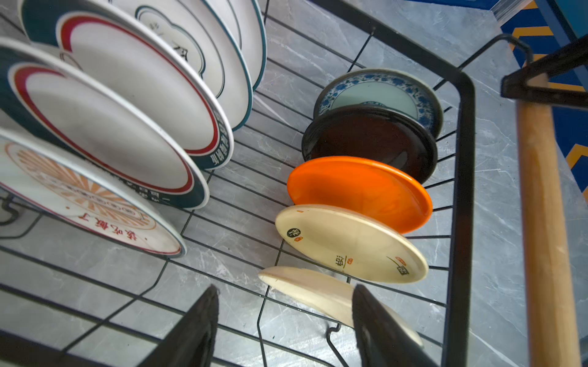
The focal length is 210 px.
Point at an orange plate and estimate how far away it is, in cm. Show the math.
Location: (360, 185)
Edge pixels: (293, 171), (432, 209)
Size in pixels = sqrt((432 - 293)^2 + (209 - 171)^2) = 144 px
Actual size: about 13.2 cm
Depth = focal length * actual size / size in pixels = 210 * 13.2 / 144 = 19.2 cm
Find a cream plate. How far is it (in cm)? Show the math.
Location: (340, 237)
Edge pixels: (278, 214), (426, 273)
Size in pixels = sqrt((426 - 278)^2 + (273 - 214)^2) = 159 px
Actual size: about 14.4 cm
Depth = focal length * actual size / size in pixels = 210 * 14.4 / 159 = 19.0 cm
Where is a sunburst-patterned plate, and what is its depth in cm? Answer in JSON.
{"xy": [127, 224], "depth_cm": 18.0}
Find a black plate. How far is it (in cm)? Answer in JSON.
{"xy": [370, 125], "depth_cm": 21.5}
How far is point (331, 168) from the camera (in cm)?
19.9
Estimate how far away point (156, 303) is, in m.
0.237
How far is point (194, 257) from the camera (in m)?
0.256
